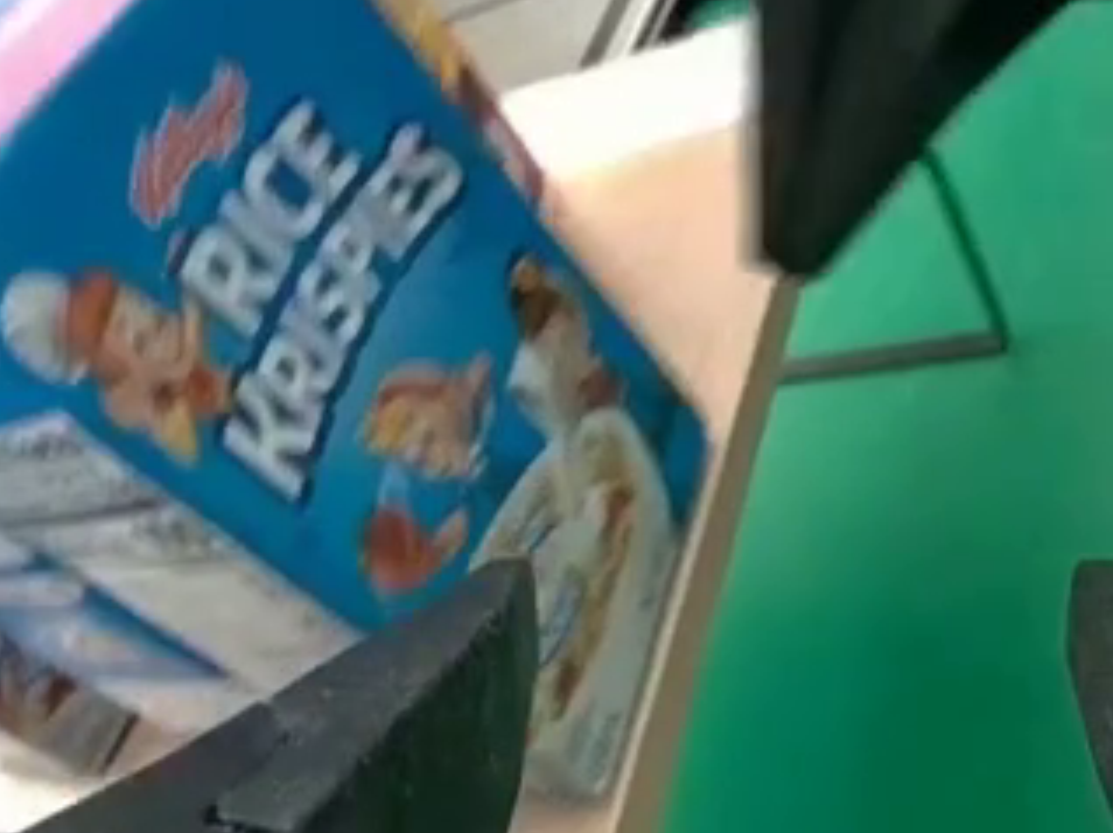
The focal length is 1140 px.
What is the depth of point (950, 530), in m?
0.362
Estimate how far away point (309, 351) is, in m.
0.135
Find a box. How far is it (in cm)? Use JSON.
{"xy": [292, 393], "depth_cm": 13.1}
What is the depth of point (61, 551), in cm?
14.1
